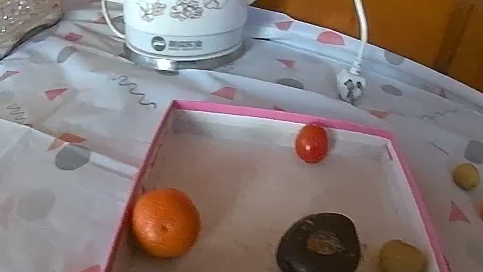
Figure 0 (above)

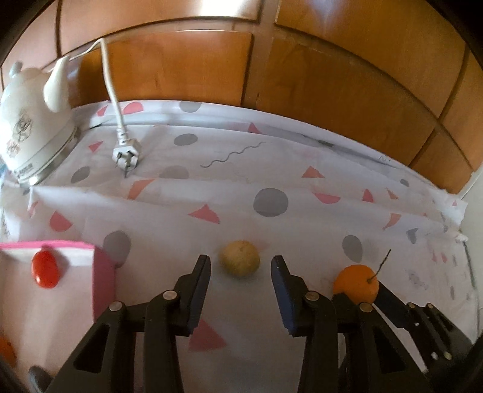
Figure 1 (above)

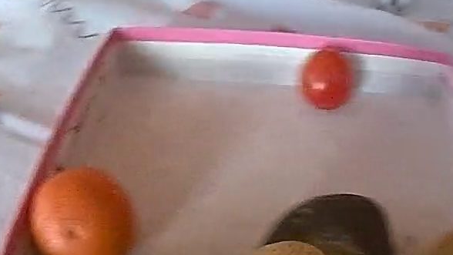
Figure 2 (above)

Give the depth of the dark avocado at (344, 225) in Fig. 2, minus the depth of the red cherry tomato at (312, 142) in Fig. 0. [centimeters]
-10.9 centimetres
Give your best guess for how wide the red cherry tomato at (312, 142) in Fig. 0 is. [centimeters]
~2.8 centimetres
